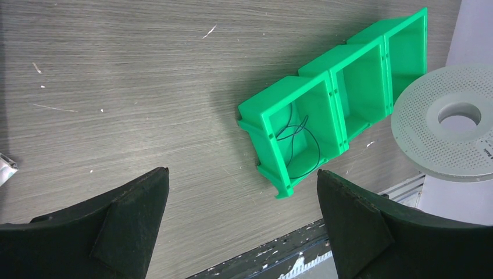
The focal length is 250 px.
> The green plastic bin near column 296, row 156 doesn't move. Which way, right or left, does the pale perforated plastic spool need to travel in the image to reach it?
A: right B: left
B
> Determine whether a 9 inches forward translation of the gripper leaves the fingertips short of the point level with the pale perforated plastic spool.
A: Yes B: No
B
